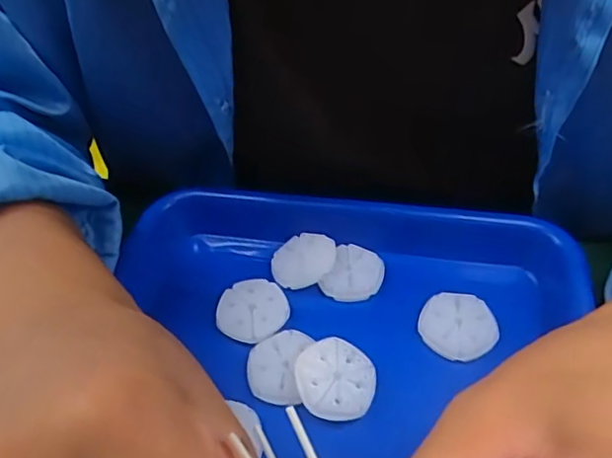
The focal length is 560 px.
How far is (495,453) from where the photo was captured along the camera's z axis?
155mm

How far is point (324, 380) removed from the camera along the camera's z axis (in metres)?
0.263

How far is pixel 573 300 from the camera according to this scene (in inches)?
11.01

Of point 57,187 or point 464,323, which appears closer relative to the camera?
point 57,187

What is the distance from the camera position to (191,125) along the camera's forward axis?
0.347 meters

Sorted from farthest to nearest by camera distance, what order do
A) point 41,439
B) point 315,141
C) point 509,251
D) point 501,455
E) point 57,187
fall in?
point 315,141
point 509,251
point 57,187
point 501,455
point 41,439

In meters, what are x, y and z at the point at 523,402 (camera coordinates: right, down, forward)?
(0.062, 0.049, 0.160)

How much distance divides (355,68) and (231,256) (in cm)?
22.8

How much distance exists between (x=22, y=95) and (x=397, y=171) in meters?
0.310

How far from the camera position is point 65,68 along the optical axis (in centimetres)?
30.0

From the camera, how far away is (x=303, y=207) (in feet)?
1.210

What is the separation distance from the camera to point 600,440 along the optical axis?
0.140m

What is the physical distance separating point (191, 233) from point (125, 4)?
0.446 ft

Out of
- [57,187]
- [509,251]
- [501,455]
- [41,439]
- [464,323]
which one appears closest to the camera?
[41,439]

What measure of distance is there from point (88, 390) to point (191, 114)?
0.237 metres

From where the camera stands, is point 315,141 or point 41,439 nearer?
point 41,439

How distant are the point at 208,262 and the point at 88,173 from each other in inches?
3.77

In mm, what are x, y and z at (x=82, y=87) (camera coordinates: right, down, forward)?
(-123, -78, 310)

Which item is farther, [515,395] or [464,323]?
[464,323]

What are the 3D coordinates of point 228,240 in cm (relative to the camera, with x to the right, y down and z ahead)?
(-4.9, 0.7, 35.9)

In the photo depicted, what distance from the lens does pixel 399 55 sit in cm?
49.4

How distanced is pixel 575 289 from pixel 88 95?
0.913 ft

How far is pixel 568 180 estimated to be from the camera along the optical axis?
0.303 m
